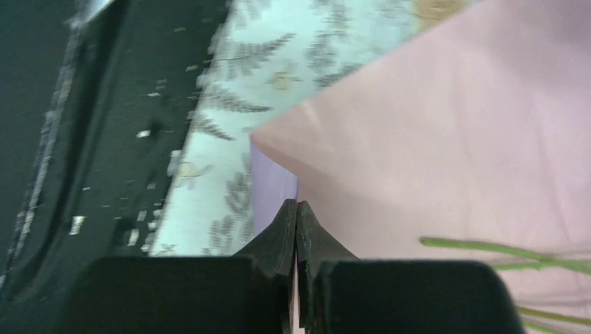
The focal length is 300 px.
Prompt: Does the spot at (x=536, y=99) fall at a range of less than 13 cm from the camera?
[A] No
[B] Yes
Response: A

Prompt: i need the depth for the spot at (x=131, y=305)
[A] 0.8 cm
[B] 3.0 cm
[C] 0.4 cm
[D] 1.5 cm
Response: B

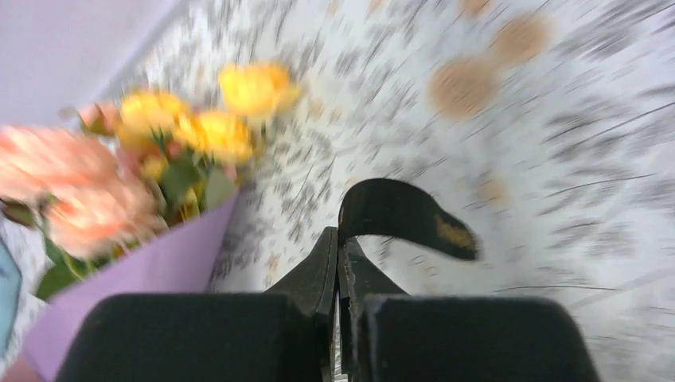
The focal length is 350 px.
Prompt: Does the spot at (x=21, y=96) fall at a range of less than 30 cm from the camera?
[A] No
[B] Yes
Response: A

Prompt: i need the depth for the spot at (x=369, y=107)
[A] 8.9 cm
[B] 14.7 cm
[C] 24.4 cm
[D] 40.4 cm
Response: C

